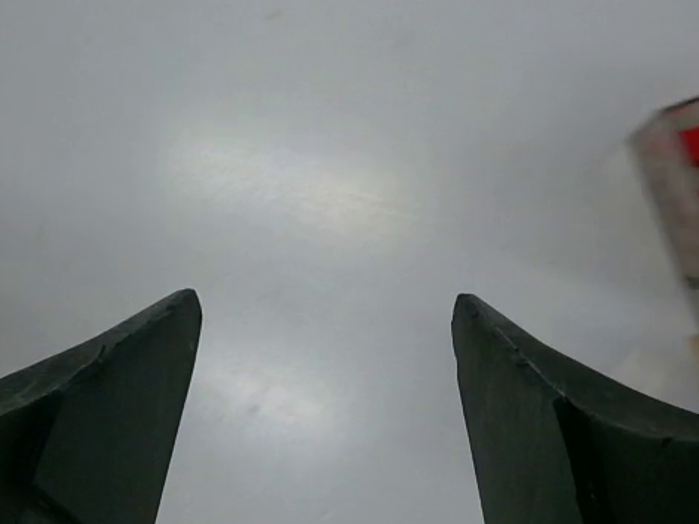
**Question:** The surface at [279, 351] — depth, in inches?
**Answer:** 13.5 inches

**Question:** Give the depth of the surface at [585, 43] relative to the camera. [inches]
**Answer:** 11.9 inches

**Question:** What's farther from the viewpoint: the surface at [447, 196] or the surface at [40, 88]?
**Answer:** The surface at [40, 88]

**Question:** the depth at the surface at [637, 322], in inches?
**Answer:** 11.8 inches

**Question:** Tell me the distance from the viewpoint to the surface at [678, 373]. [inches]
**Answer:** 11.6 inches

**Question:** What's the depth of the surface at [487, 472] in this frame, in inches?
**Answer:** 4.5 inches

